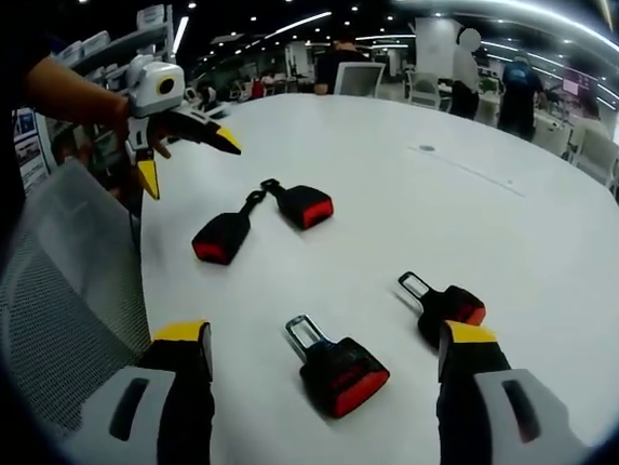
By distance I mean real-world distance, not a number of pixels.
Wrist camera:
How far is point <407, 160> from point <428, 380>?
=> 40.7 cm.
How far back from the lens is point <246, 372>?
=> 15.3 cm.
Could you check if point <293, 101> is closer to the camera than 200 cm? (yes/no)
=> Yes.
